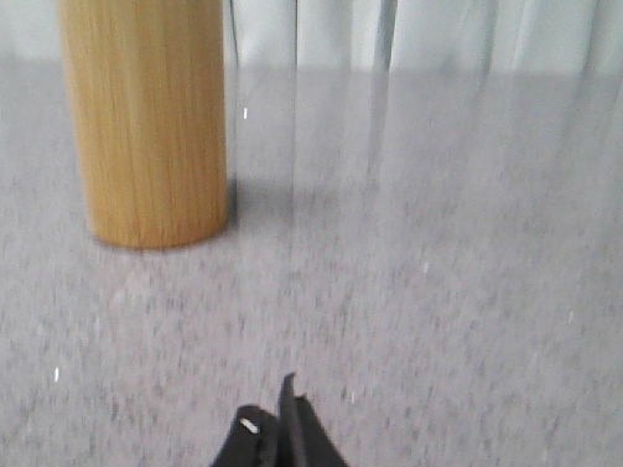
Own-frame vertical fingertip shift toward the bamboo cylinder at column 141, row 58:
Up.
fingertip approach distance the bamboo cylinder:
19.5 centimetres.
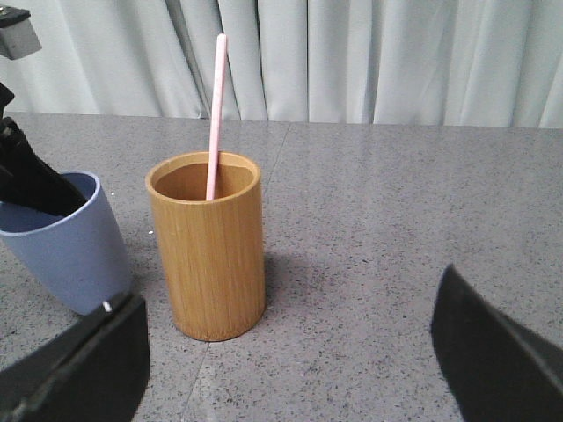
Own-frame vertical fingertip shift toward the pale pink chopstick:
Up.
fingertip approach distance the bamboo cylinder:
16.5 centimetres.
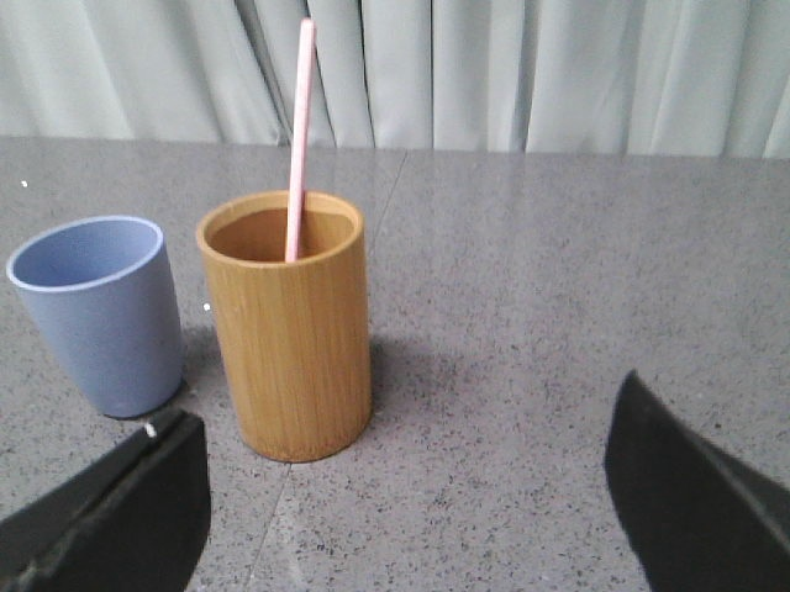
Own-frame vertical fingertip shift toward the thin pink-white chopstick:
Up.
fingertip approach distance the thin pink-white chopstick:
24.4 centimetres.
